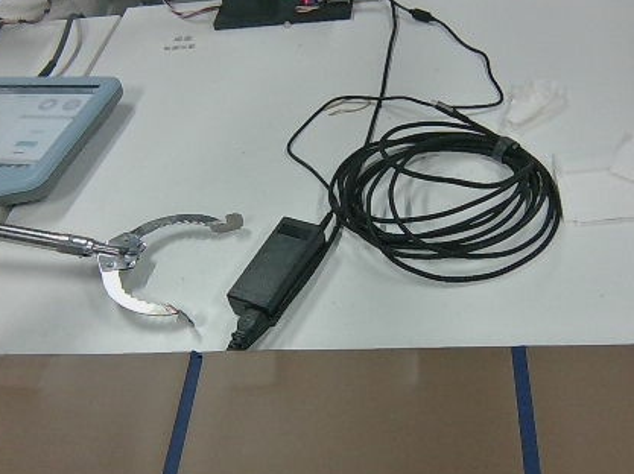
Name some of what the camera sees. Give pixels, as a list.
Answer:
- coiled black cable (444, 196)

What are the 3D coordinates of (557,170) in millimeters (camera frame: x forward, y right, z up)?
(710, 246, 68)

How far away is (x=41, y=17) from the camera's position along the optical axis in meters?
1.166

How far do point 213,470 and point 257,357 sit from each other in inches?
3.45

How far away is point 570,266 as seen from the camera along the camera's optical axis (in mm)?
624

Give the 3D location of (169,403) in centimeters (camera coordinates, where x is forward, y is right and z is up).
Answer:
(51.1, -10.5, -11.9)

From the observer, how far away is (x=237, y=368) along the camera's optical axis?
1.707ft

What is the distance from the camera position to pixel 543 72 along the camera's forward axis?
2.711ft

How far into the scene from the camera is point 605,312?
58.5 cm

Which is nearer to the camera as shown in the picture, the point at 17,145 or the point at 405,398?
the point at 405,398

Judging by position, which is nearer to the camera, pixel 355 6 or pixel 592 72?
pixel 592 72

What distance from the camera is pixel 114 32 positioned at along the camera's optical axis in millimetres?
1068

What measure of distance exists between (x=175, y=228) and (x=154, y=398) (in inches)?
10.48

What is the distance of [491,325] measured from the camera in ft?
1.960

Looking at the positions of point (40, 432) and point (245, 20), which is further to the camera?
point (245, 20)

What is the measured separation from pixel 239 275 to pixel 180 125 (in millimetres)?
271

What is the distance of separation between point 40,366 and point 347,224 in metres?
0.302

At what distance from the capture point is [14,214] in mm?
810
